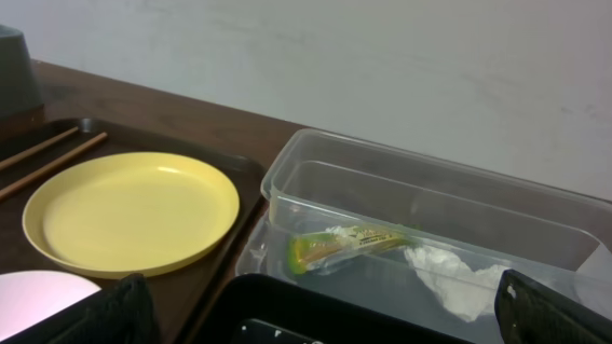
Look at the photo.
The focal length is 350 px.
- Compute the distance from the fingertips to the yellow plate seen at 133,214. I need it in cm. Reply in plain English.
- It's 30.8 cm.
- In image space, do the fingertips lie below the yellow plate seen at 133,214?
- Yes.
